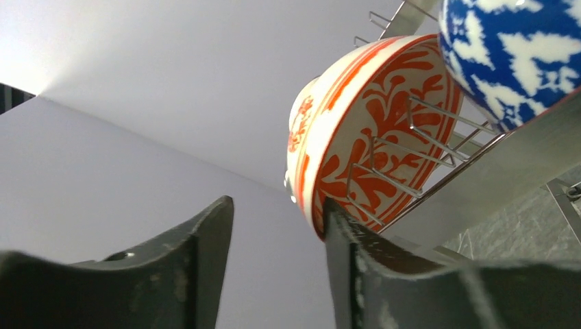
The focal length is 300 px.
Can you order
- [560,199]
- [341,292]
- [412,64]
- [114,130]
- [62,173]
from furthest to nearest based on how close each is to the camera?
[114,130] → [62,173] → [560,199] → [412,64] → [341,292]

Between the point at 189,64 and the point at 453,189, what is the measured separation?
20.31 inches

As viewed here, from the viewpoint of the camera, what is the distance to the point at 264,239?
0.56m

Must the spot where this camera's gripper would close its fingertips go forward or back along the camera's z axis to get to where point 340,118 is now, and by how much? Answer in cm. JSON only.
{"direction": "back", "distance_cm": 4.1}

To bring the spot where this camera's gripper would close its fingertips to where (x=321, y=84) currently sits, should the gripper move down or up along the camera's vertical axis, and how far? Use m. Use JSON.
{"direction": "up", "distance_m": 0.052}

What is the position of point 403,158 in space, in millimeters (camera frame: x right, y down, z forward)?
(71, -5, 183)

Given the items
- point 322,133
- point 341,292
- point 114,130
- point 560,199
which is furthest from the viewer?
point 114,130

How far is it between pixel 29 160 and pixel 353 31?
58.4 cm

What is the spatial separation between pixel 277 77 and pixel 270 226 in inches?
11.18

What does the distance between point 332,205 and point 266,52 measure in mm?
446

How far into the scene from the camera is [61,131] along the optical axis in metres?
0.56

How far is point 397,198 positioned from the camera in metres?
0.18

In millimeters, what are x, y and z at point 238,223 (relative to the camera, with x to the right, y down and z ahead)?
(-96, 108, 559)

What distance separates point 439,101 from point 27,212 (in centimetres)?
55.6

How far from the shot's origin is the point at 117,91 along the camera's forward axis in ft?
1.88

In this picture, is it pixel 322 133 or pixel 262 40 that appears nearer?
pixel 322 133

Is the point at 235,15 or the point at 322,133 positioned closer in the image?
the point at 322,133

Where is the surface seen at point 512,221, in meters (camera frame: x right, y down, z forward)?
(0.377, 0.092, 0.495)

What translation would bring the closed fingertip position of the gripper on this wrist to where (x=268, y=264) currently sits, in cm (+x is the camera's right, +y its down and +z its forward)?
(-3.0, 15.4, 36.8)

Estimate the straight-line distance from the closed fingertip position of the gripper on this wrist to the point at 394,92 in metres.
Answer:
0.08

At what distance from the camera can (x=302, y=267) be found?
1.777 feet

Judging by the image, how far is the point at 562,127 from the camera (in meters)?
0.09

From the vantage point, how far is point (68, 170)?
513 millimetres

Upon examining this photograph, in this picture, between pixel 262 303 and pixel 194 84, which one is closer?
pixel 262 303

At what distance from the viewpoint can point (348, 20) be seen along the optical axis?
0.47m

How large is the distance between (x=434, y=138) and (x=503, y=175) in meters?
0.07

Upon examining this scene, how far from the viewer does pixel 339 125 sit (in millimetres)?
110
